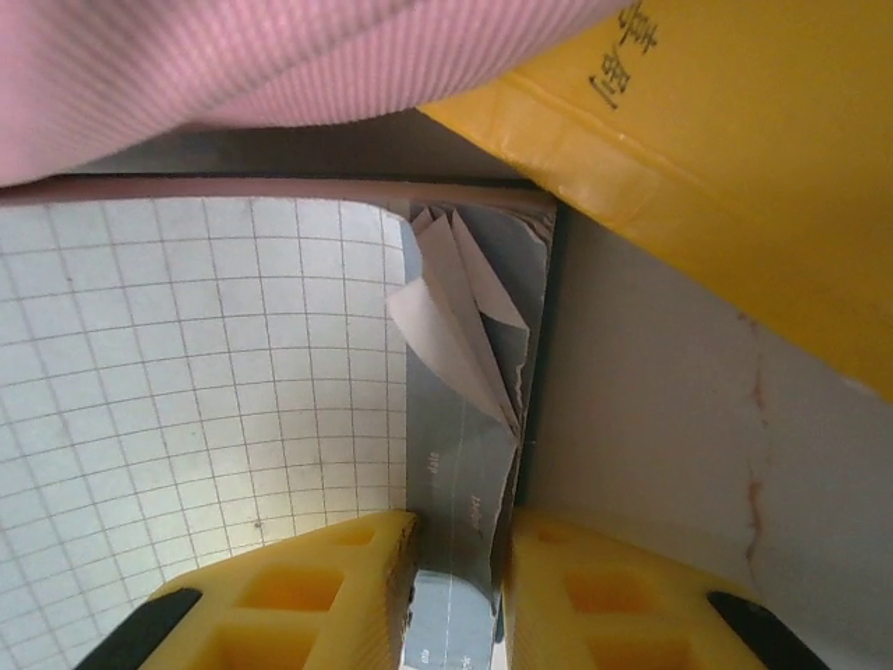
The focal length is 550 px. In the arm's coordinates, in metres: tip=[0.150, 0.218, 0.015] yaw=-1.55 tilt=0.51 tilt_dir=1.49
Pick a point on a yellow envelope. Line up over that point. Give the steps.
Yellow envelope: at (726, 183)
Going straight down, the gripper lands at: (451, 531)
Offset right in the image ≈ 0.031 m
Offset up in the image ≈ 0.061 m
Image right, in the arm's axes = (cos(yaw), sin(yaw)) = (cos(-1.55), sin(-1.55)) = (0.021, -1.000)
Image up, in the arm's axes = (-sin(yaw), cos(yaw)) = (1.000, 0.021)
Move = offset right × image right + offset up × image up = 0.031 × (0.021, -1.000) + 0.061 × (1.000, 0.021) = (0.062, -0.030) m
Target = tip + move = (0.150, 0.218) + (0.062, -0.030) = (0.212, 0.188) m
Length of the move = √(0.062² + (-0.030)²) = 0.069 m
Lined up to begin with (within 0.02 m)? 0.069 ≥ 0.02, so no
